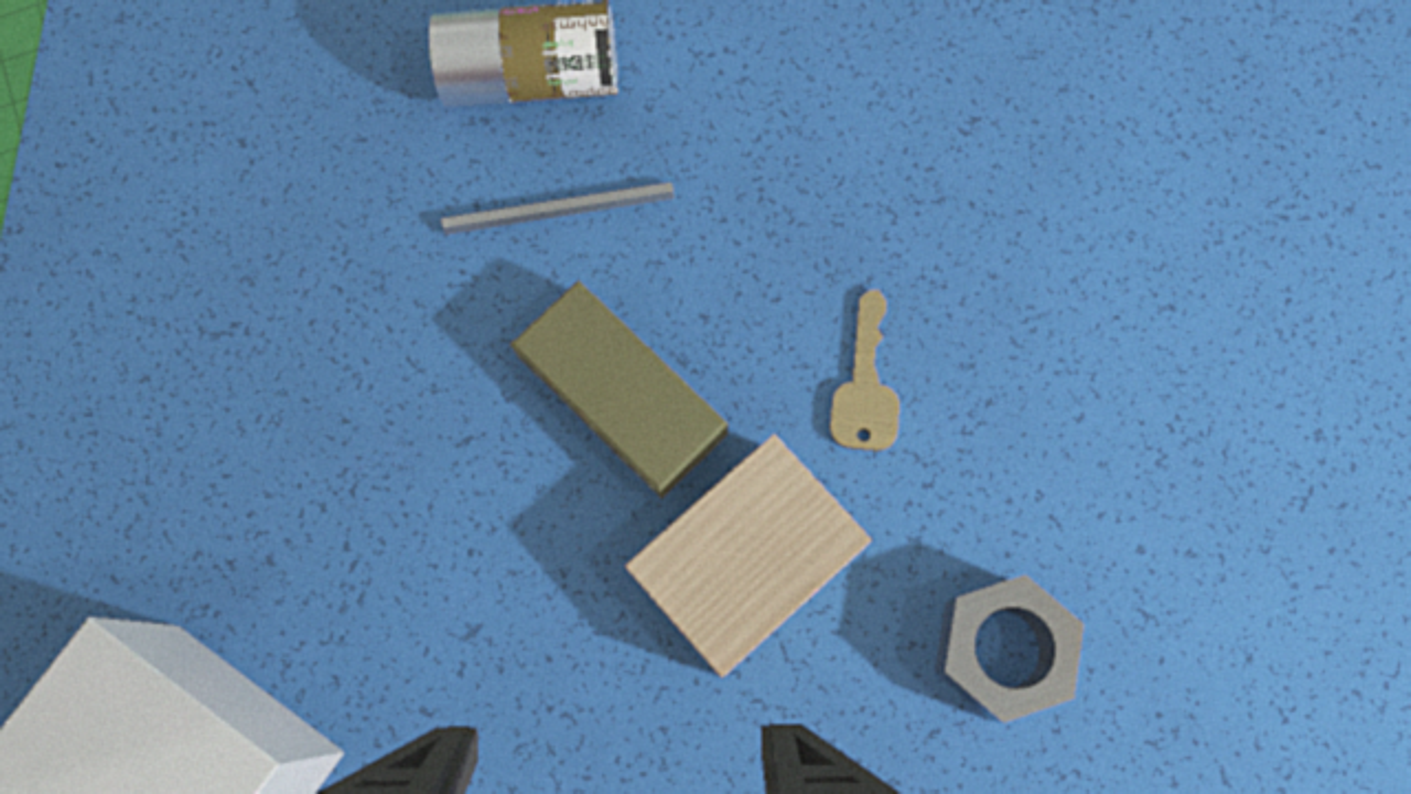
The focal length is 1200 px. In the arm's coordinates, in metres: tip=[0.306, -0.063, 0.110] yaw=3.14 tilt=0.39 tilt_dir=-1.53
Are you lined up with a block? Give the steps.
Block: pixel (748, 554)
Spot straight below the gripper: (679, 708)
Error right in the picture ≈ 0.018 m
Error up in the picture ≈ 0.038 m
Picture right, in the arm's axes = (cos(yaw), sin(yaw)) = (cos(3.14), sin(3.14)) = (-1.000, 0.002)
Picture up, in the arm's axes = (-sin(yaw), cos(yaw)) = (-0.002, -1.000)
Move = error right · picture right + error up · picture up = 0.018 · (-1.000, 0.002) + 0.038 · (-0.002, -1.000) = (-0.018, -0.038) m
Goal = tip + move = (0.306, -0.063) + (-0.018, -0.038) = (0.288, -0.101) m
Distance to move = √((-0.018)² + (-0.038)²) = 0.042 m
Lined up (within 0.02 m)? 0.042 ≥ 0.02, so no
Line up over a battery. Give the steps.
Battery: pixel (523, 54)
Spot straight below the gripper: (679, 708)
Error right in the picture ≈ -0.041 m
Error up in the picture ≈ 0.176 m
Picture right, in the arm's axes = (cos(yaw), sin(yaw)) = (cos(3.14), sin(3.14)) = (-1.000, 0.002)
Picture up, in the arm's axes = (-sin(yaw), cos(yaw)) = (-0.002, -1.000)
Move = error right · picture right + error up · picture up = -0.041 · (-1.000, 0.002) + 0.176 · (-0.002, -1.000) = (0.041, -0.176) m
Goal = tip + move = (0.306, -0.063) + (0.041, -0.176) = (0.347, -0.239) m
Distance to move = √(0.041² + (-0.176)²) = 0.181 m
Lined up already (within 0.02 m)? 0.181 ≥ 0.02, so no
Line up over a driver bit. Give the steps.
Driver bit: pixel (556, 208)
Spot straight below the gripper: (679, 708)
Error right in the picture ≈ -0.034 m
Error up in the picture ≈ 0.138 m
Picture right, in the arm's axes = (cos(yaw), sin(yaw)) = (cos(3.14), sin(3.14)) = (-1.000, 0.002)
Picture up, in the arm's axes = (-sin(yaw), cos(yaw)) = (-0.002, -1.000)
Move = error right · picture right + error up · picture up = -0.034 · (-1.000, 0.002) + 0.138 · (-0.002, -1.000) = (0.034, -0.138) m
Goal = tip + move = (0.306, -0.063) + (0.034, -0.138) = (0.340, -0.201) m
Distance to move = √(0.034² + (-0.138)²) = 0.142 m
Lined up already (within 0.02 m)? 0.142 ≥ 0.02, so no
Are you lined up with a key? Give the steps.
Key: pixel (865, 389)
Spot straight below the gripper: (679, 708)
Error right in the picture ≈ 0.051 m
Error up in the picture ≈ 0.084 m
Picture right, in the arm's axes = (cos(yaw), sin(yaw)) = (cos(3.14), sin(3.14)) = (-1.000, 0.002)
Picture up, in the arm's axes = (-sin(yaw), cos(yaw)) = (-0.002, -1.000)
Move = error right · picture right + error up · picture up = 0.051 · (-1.000, 0.002) + 0.084 · (-0.002, -1.000) = (-0.051, -0.084) m
Goal = tip + move = (0.306, -0.063) + (-0.051, -0.084) = (0.255, -0.147) m
Distance to move = √((-0.051)² + (-0.084)²) = 0.098 m
Lined up (within 0.02 m)? 0.098 ≥ 0.02, so no
